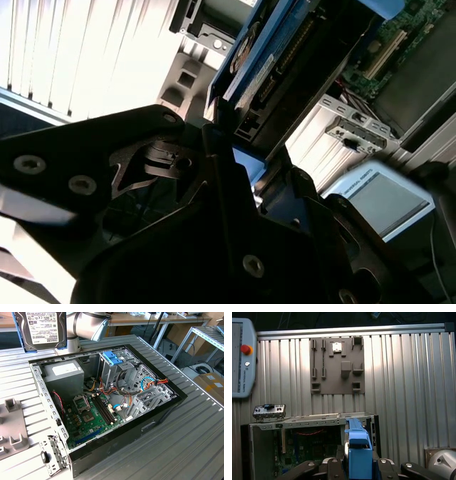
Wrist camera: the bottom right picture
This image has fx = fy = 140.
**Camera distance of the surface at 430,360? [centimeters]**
54.8

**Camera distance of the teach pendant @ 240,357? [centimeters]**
50.2

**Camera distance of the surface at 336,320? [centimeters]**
138.9

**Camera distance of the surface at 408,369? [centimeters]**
54.5

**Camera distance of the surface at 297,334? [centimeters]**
54.2

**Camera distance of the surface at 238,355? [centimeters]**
50.4

